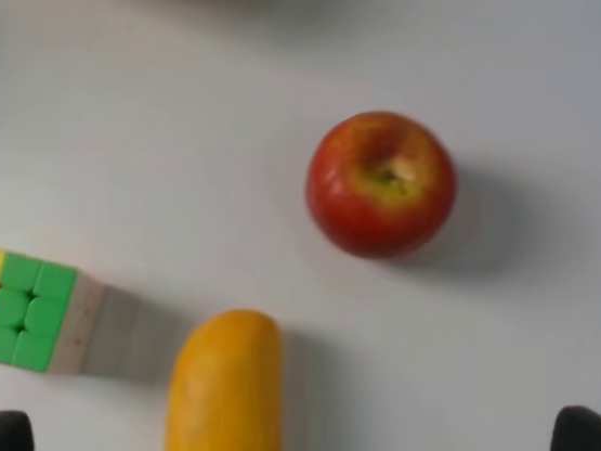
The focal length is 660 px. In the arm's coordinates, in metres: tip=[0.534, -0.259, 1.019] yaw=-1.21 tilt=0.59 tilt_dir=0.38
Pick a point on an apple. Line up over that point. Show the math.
Apple: at (380, 178)
Where the gripper would land: (266, 404)
Error right in the picture ≈ 0.063 m
Error up in the picture ≈ 0.121 m
Picture right, in the arm's axes = (cos(yaw), sin(yaw)) = (cos(-1.21), sin(-1.21)) = (0.353, -0.936)
Picture up, in the arm's axes = (-sin(yaw), cos(yaw)) = (0.936, 0.353)
Move = error right × picture right + error up × picture up = 0.063 × (0.353, -0.936) + 0.121 × (0.936, 0.353) = (0.135, -0.016) m
Goal = tip + move = (0.534, -0.259) + (0.135, -0.016) = (0.669, -0.275) m
Distance to move = √(0.135² + (-0.016)²) = 0.136 m
Lined up before the move (within 0.02 m)? 0.136 ≥ 0.02, so no
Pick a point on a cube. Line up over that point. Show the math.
Cube: at (24, 311)
Where the gripper would land: (266, 404)
Error right in the picture ≈ -0.126 m
Error up in the picture ≈ 0.049 m
Picture right, in the arm's axes = (cos(yaw), sin(yaw)) = (cos(-1.21), sin(-1.21)) = (0.353, -0.936)
Picture up, in the arm's axes = (-sin(yaw), cos(yaw)) = (0.936, 0.353)
Move = error right × picture right + error up × picture up = -0.126 × (0.353, -0.936) + 0.049 × (0.936, 0.353) = (0.001, 0.135) m
Goal = tip + move = (0.534, -0.259) + (0.001, 0.135) = (0.535, -0.124) m
Distance to move = √(0.001² + 0.135²) = 0.135 m
Lined up before the move (within 0.02 m)? 0.135 ≥ 0.02, so no
